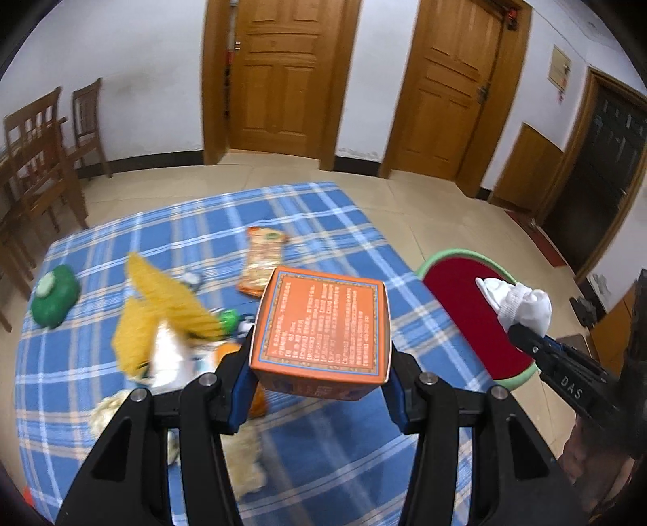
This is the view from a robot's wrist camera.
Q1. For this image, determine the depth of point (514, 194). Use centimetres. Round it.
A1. 186 cm.

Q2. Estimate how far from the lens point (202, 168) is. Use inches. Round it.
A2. 64 in.

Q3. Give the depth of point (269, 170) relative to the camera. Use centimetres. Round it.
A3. 168 cm.

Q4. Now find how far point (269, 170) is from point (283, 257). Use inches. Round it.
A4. 62 in.

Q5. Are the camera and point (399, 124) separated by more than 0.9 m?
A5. Yes.

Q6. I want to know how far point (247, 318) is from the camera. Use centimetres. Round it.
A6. 22 cm.

